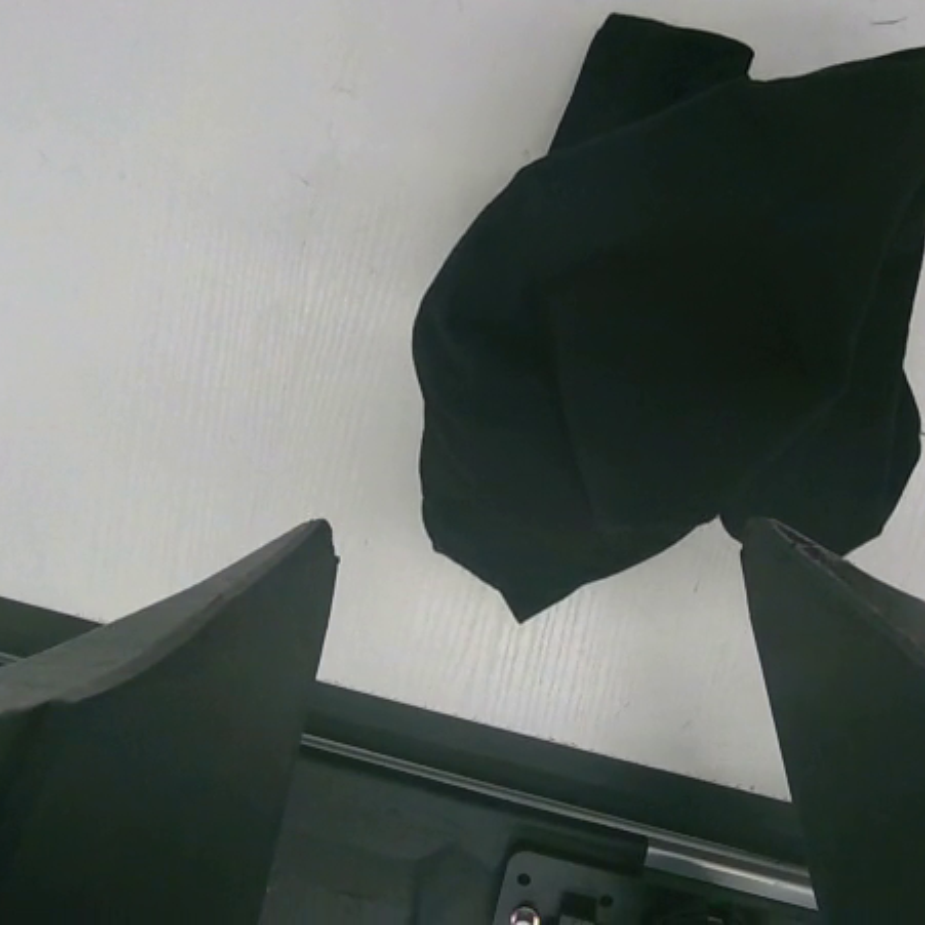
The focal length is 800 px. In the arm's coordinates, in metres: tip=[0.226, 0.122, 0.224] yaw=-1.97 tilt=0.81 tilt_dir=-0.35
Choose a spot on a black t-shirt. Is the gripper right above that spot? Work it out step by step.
Black t-shirt: pixel (686, 331)
Going straight down, the gripper lands at: (563, 469)
Offset right in the image ≈ 0.039 m
Offset up in the image ≈ 0.045 m
Image right, in the arm's axes = (cos(yaw), sin(yaw)) = (cos(-1.97), sin(-1.97)) = (-0.389, -0.921)
Image up, in the arm's axes = (-sin(yaw), cos(yaw)) = (0.921, -0.389)
Move = offset right × image right + offset up × image up = 0.039 × (-0.389, -0.921) + 0.045 × (0.921, -0.389) = (0.026, -0.053) m
Goal = tip + move = (0.226, 0.122) + (0.026, -0.053) = (0.252, 0.069) m
Length of the move = √(0.026² + (-0.053)²) = 0.059 m
Lined up (within 0.02 m)? 0.059 ≥ 0.02, so no
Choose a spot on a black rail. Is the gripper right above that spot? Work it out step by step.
Black rail: pixel (562, 802)
Going straight down, the gripper lands at: (563, 469)
Offset right in the image ≈ -0.005 m
Offset up in the image ≈ -0.170 m
Image right, in the arm's axes = (cos(yaw), sin(yaw)) = (cos(-1.97), sin(-1.97)) = (-0.389, -0.921)
Image up, in the arm's axes = (-sin(yaw), cos(yaw)) = (0.921, -0.389)
Move = offset right × image right + offset up × image up = -0.005 × (-0.389, -0.921) + (-0.170) × (0.921, -0.389) = (-0.155, 0.071) m
Goal = tip + move = (0.226, 0.122) + (-0.155, 0.071) = (0.071, 0.193) m
Length of the move = √((-0.155)² + 0.071²) = 0.170 m
Lined up (within 0.02 m)? 0.170 ≥ 0.02, so no
